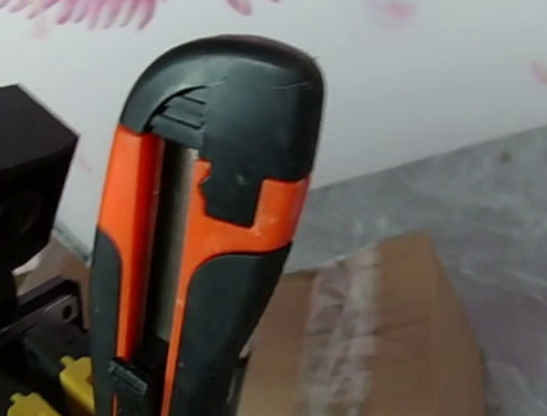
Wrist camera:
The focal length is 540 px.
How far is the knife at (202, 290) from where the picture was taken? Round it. Its depth is about 10 cm.
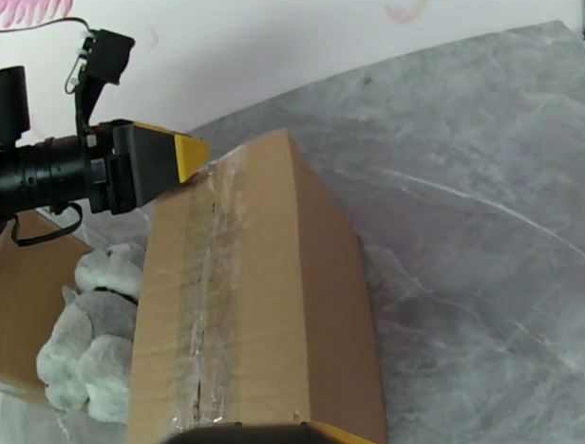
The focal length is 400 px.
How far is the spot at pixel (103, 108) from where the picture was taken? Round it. Its depth is about 64 cm.
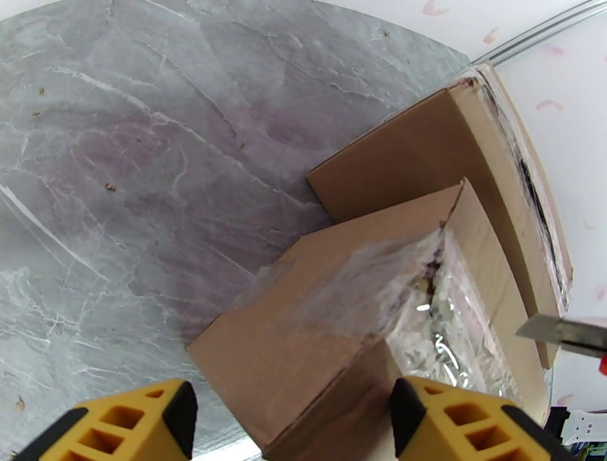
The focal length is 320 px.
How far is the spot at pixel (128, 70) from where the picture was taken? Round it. Its depth is about 22 cm.
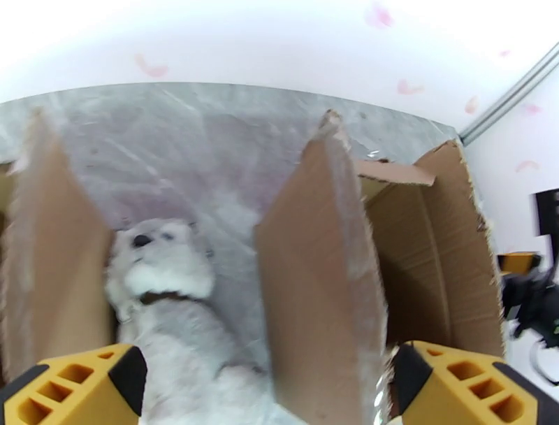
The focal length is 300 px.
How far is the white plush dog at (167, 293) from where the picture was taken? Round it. Its depth is about 24 cm.
